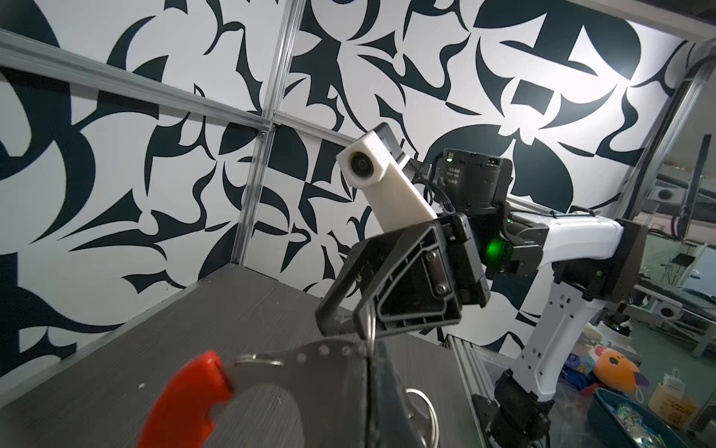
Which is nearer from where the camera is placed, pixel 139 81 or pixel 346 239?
pixel 139 81

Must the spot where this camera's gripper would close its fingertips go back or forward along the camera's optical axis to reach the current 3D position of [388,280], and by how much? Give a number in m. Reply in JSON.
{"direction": "forward", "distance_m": 0.051}

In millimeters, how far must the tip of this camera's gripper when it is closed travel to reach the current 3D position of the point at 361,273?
101

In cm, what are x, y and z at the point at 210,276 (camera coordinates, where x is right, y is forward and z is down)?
(-43.3, 68.8, 16.2)

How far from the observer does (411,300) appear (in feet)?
0.573

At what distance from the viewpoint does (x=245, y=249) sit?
0.823 meters

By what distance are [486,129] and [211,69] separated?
68.4 centimetres

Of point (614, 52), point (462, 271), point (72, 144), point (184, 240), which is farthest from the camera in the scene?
point (614, 52)

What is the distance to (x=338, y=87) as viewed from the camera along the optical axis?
2.370ft

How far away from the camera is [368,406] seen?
6.5 cm

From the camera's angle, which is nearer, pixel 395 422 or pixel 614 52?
pixel 395 422

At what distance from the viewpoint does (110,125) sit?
14.75 inches

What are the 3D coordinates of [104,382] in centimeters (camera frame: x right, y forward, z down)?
(-39.8, 37.9, 23.8)

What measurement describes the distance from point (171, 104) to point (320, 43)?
1.462 ft

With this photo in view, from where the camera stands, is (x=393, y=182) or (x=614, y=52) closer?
(x=393, y=182)

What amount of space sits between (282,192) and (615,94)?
96.1 centimetres

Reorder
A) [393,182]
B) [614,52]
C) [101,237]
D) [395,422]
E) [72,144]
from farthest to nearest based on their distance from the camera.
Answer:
[614,52]
[101,237]
[72,144]
[393,182]
[395,422]

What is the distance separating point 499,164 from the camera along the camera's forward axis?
239 mm

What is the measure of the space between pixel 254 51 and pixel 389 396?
0.748m

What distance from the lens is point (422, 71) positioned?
695 mm

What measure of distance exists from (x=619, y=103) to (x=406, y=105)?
0.560 m

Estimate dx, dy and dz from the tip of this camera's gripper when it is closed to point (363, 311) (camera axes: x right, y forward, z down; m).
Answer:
(-0.001, 0.033, -0.005)

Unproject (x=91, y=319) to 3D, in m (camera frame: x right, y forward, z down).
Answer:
(-0.479, 0.434, 0.170)

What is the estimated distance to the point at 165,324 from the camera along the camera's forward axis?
504 mm

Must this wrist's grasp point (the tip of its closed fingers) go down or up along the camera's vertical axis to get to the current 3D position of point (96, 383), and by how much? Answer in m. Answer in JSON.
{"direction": "down", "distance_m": 0.185}

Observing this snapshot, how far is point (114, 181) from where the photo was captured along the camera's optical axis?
40.6 cm

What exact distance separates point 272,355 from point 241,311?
59.2 centimetres
